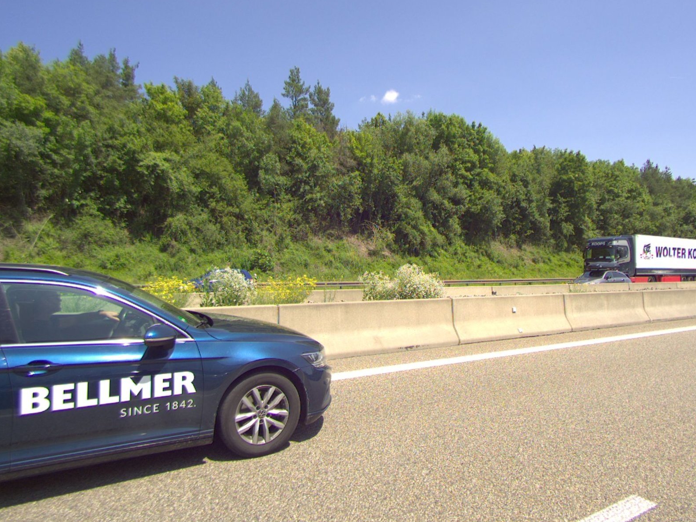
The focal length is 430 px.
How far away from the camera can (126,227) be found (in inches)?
1273

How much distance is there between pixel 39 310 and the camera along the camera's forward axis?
108 inches

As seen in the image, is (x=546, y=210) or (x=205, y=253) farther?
(x=546, y=210)

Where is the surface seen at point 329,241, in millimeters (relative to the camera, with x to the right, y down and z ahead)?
(-1660, -1671, 38987)

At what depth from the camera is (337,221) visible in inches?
1718

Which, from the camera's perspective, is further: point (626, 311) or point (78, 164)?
point (78, 164)

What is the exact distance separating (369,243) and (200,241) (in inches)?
646

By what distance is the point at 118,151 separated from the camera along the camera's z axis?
30918 mm

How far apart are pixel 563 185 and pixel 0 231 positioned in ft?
194

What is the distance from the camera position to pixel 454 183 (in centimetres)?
5073

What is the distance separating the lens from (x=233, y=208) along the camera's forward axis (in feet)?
113

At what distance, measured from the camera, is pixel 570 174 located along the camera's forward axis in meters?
56.3

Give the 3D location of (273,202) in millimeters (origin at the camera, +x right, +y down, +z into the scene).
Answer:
(-6496, -4865, 37632)

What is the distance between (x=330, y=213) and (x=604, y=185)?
149 ft

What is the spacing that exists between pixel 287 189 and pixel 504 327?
3272 cm

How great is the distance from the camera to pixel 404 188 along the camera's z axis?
4575cm

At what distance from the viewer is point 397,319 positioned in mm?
7567

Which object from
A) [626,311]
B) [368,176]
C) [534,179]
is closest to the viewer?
[626,311]

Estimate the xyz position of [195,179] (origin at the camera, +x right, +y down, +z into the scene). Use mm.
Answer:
(-11981, -6169, 34210)

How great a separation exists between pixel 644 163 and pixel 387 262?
6417 centimetres

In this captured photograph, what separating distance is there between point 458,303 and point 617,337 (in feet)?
11.2

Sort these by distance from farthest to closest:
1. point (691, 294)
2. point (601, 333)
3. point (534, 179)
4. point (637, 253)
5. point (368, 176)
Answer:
point (534, 179)
point (368, 176)
point (637, 253)
point (691, 294)
point (601, 333)

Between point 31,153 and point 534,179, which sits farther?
point 534,179
